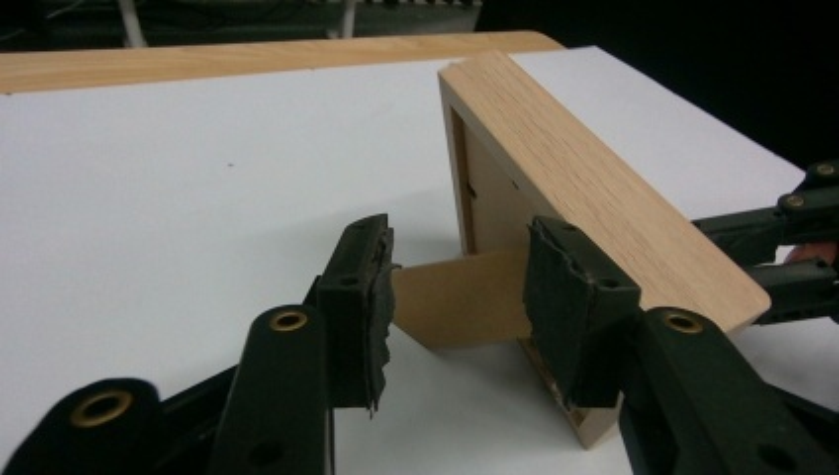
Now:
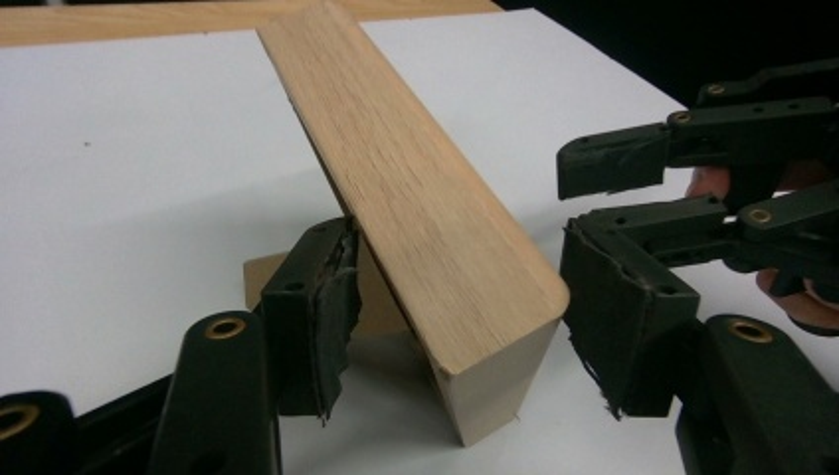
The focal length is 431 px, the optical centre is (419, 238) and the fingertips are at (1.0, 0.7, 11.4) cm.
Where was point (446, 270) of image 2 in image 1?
[660, 271]
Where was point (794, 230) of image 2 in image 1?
out of view
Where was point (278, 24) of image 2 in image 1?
[457, 69]
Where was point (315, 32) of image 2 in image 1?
[493, 76]
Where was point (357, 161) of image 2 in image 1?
[560, 183]
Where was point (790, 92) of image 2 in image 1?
out of view
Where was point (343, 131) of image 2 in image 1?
[541, 158]
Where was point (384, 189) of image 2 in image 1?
[587, 202]
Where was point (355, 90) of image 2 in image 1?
[542, 125]
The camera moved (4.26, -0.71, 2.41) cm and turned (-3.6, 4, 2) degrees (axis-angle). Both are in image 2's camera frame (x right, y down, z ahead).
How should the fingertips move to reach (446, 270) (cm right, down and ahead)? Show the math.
In image 1: (660, 271)
Lens distortion: small
Without the rotation = (660, 271) rotated by (3.6, -4, -2) degrees = (622, 236)
Parallax in x = 622 - 446 = 176 px
Pixels from centre = 622 - 419 = 203 px
Depth = (focal length * move right - pixels from centre * move ahead) / parallax = (431 * 4.26 - 203 * 2.41) / 176 = (1836.06 - 489.23) / 176 = 1346.83 / 176 = 7.7 cm
Right of the camera = (x - centre x) * depth / focal length = (446 - 419) * 7.7 / 431 = 0.5 cm
Down from the camera = (y - centre y) * depth / focal length = (270 - 238) * 7.7 / 431 = 0.6 cm
Offset = (right, down, depth) - fingertips = (0.5, 0.6, 7.7) - (1.0, 0.7, 11.4) = (-0.5, -0.1, -3.7) cm
Would the fingertips close on that exact spot? maybe
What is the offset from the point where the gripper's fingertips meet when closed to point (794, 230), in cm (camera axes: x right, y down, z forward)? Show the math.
In image 1: out of view, so can't triangulate
Estimated depth ≈ 11.8 cm
Right of the camera = (x - centre x) * depth / focal length = (794 - 419) * 11.8 / 431 = 10.3 cm
Down from the camera = (y - centre y) * depth / focal length = (230 - 238) * 11.8 / 431 = -0.2 cm
Offset = (right, down, depth) - fingertips = (10.3, -0.2, 11.8) - (1.0, 0.7, 11.4) = (9.3, -0.9, 0.4) cm
Would the fingertips close on that exact spot? no
